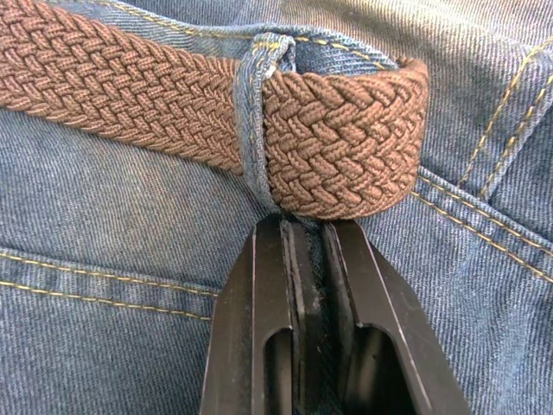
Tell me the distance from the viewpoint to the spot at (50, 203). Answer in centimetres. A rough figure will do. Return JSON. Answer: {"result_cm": 9}
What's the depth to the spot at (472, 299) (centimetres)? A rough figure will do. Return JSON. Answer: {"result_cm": 9}
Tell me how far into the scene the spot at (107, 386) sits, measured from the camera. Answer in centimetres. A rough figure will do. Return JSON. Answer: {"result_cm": 8}
